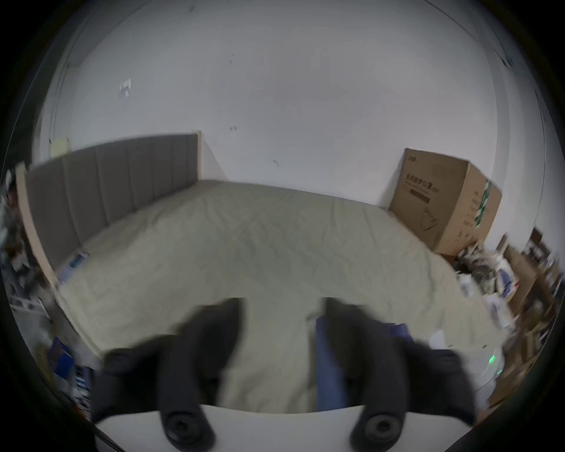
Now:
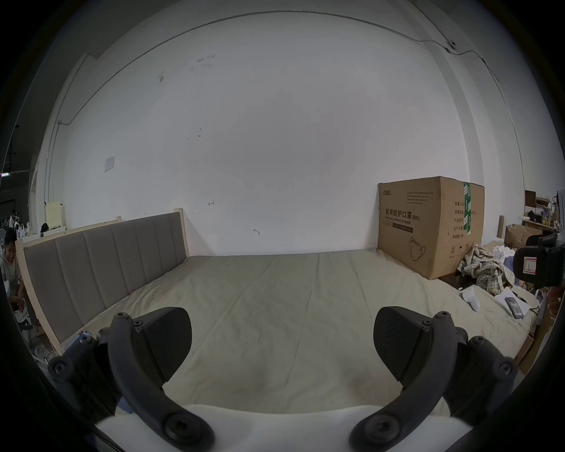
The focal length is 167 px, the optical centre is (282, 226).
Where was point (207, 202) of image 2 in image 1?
[229, 126]
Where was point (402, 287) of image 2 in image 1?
[410, 248]
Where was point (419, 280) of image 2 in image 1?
[424, 249]
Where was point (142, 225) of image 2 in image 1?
[159, 140]
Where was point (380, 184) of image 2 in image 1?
[407, 149]
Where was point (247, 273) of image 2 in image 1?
[262, 199]
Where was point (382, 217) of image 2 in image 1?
[401, 181]
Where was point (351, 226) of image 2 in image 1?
[370, 180]
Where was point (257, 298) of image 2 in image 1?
[273, 222]
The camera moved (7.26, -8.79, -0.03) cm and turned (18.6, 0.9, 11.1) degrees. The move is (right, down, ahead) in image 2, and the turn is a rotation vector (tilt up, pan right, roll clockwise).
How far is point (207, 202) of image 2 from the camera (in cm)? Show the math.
Match in image 1: (229, 126)
Lens distortion: too large to triangulate
Estimated depth ≈ 115.9 cm
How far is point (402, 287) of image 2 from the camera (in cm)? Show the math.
Match in image 1: (410, 248)
Lens distortion: too large to triangulate
Estimated depth ≈ 57.8 cm
